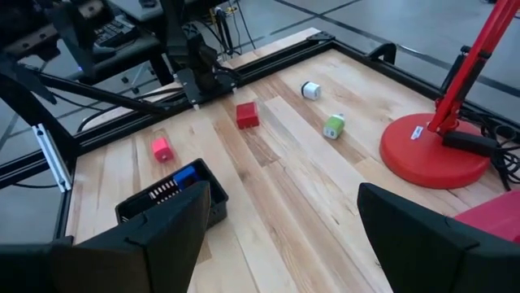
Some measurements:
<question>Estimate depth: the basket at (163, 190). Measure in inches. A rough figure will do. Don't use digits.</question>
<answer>seventeen inches</answer>
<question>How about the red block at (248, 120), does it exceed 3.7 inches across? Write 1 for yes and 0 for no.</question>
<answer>0</answer>
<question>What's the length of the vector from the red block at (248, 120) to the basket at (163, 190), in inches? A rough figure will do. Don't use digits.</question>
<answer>nine inches</answer>
